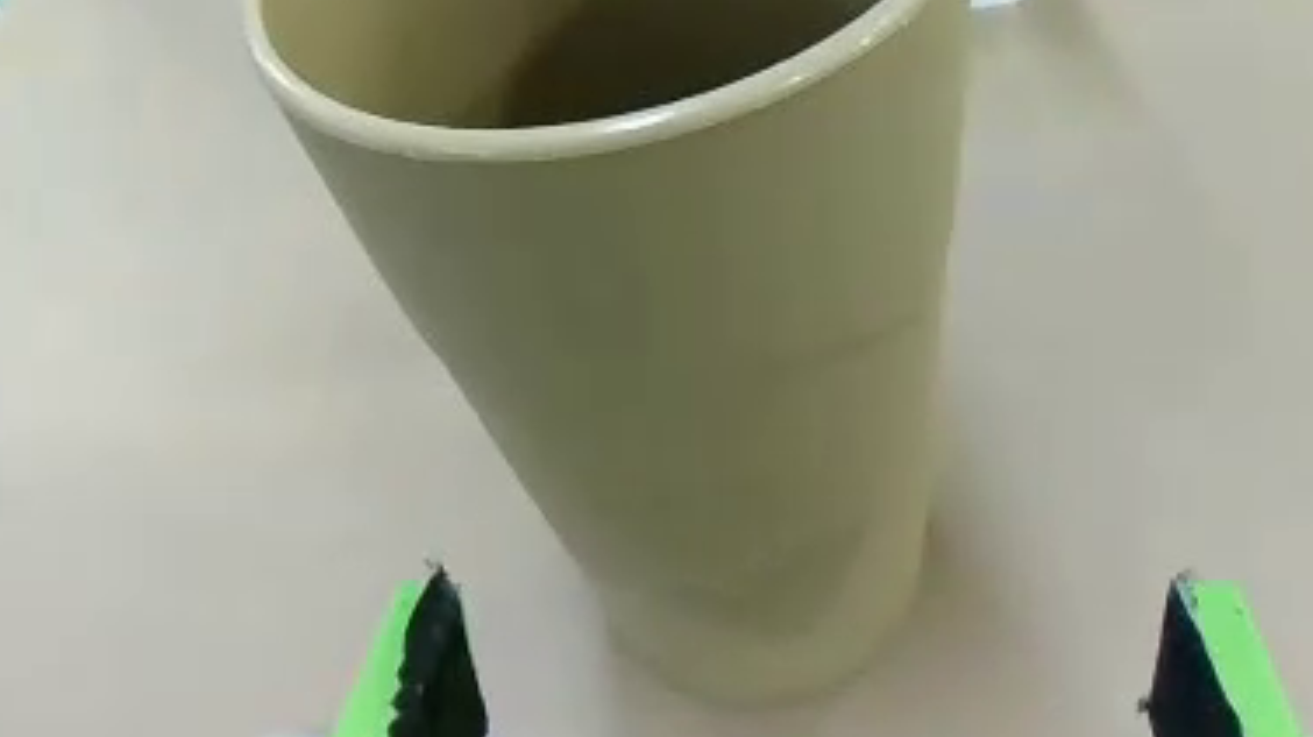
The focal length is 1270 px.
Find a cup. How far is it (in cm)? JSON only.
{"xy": [637, 211], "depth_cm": 12.3}
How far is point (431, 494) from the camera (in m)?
0.275
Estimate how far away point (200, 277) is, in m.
0.328
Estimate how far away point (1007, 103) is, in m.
0.344
